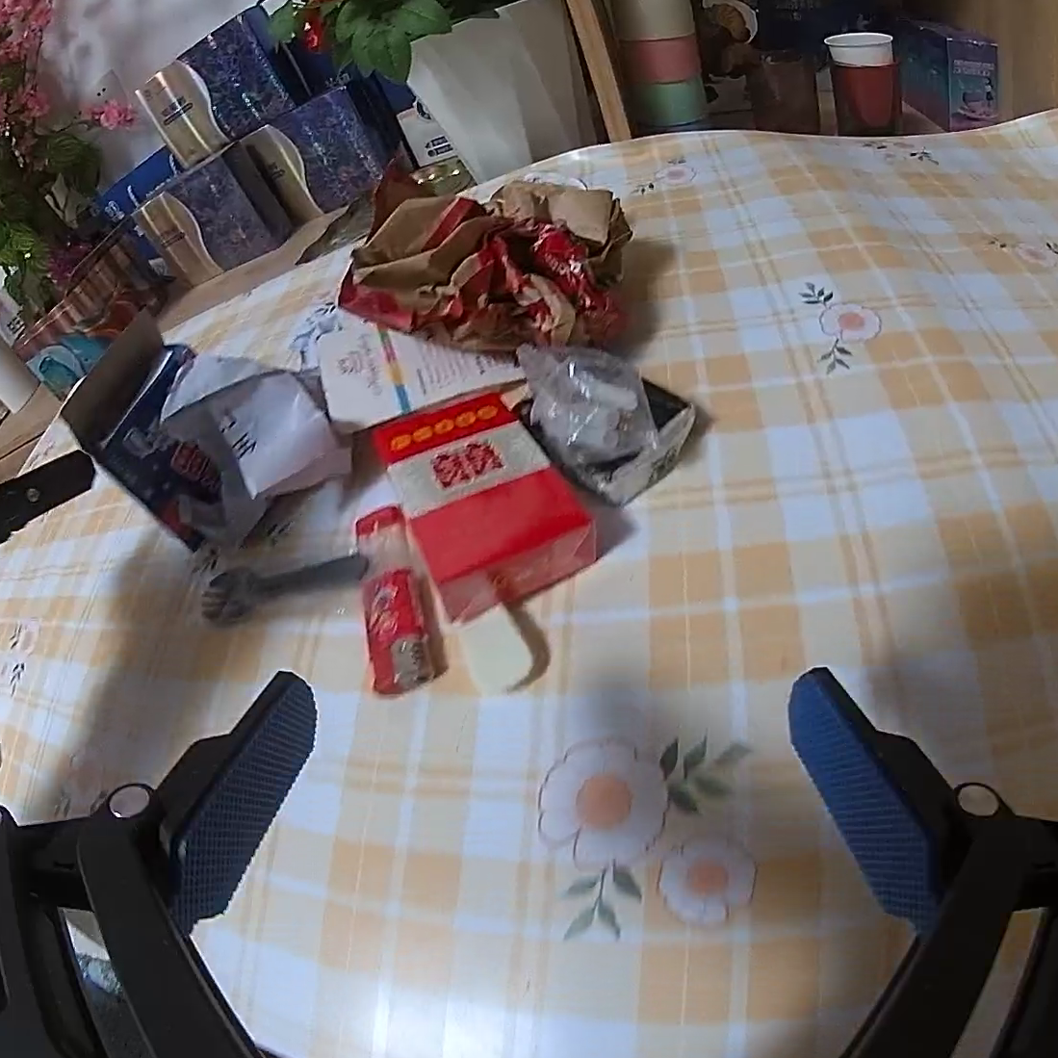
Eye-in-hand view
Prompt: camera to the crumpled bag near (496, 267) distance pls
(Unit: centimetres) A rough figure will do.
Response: About 24 centimetres

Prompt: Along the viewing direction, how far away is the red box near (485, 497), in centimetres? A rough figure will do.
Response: About 20 centimetres

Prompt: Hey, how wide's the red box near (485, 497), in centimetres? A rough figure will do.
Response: About 6 centimetres

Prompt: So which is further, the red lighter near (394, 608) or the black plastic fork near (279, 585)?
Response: The black plastic fork

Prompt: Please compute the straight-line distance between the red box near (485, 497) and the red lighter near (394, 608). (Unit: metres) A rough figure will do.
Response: About 0.05 metres

